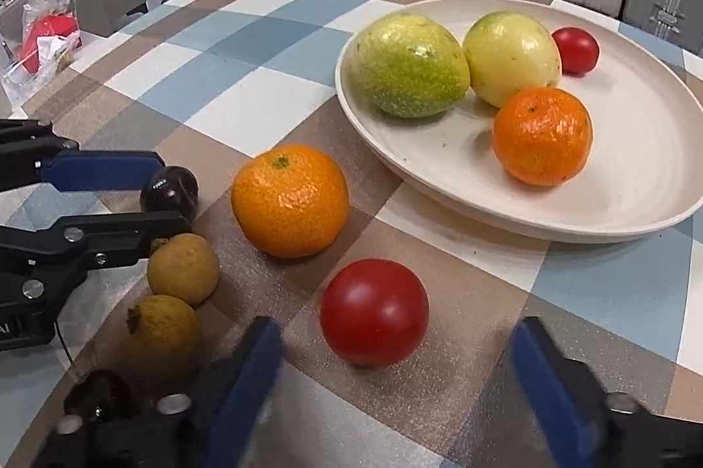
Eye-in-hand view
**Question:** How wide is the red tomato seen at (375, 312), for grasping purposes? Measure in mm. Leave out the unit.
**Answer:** 30

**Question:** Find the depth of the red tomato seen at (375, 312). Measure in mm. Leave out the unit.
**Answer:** 102

